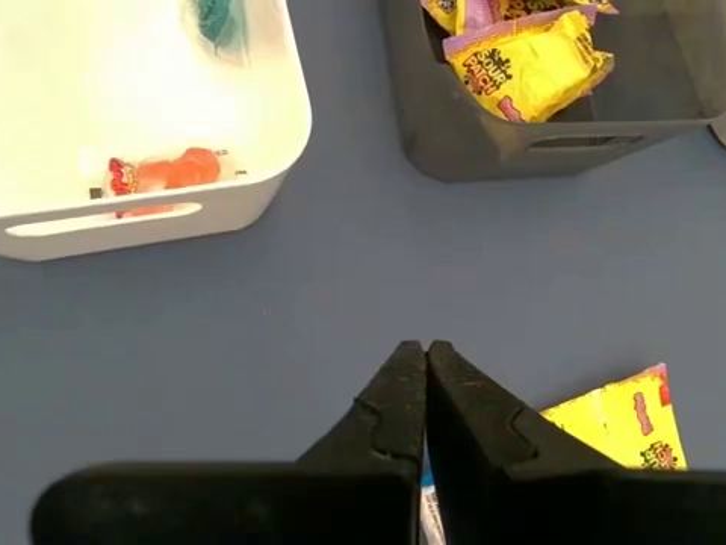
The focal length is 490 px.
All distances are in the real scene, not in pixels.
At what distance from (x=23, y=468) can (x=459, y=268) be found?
20.4 centimetres

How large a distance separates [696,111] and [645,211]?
7.7 cm

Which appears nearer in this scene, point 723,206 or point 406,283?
point 406,283

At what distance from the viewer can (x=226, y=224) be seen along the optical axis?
20.8 cm

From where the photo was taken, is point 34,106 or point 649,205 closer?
point 34,106

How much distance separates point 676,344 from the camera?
270mm

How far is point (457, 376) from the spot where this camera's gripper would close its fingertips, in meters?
0.024

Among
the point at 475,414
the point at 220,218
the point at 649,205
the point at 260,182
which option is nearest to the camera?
the point at 475,414

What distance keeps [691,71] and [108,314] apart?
28.3cm

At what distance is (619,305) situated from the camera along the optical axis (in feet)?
0.875

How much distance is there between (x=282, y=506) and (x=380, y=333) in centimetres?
19.9

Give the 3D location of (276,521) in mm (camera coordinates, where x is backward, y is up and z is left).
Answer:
(-37, -19, 6)

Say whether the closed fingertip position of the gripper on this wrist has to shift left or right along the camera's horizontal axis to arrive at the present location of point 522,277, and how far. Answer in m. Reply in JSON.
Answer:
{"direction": "right", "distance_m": 0.069}

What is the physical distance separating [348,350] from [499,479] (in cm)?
17.2

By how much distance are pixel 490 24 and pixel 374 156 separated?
9.1cm

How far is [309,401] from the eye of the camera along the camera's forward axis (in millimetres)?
221

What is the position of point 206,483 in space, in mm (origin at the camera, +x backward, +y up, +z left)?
(-36, -15, 11)

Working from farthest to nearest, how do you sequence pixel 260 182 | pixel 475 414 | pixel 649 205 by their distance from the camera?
pixel 649 205 → pixel 260 182 → pixel 475 414

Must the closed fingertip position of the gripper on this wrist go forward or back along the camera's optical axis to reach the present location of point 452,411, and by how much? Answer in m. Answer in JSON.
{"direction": "back", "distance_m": 0.031}

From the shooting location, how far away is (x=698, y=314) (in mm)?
277

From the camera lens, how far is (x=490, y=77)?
24.3 cm

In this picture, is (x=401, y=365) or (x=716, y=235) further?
(x=716, y=235)

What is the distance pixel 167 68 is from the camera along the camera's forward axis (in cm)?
23.3

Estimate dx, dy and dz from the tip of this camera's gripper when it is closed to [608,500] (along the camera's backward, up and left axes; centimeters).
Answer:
(7.2, 0.2, -0.4)

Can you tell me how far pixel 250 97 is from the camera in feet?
0.764

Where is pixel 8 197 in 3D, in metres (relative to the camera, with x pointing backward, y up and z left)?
(-0.208, 0.031, 0.147)

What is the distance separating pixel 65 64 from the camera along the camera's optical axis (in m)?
0.224
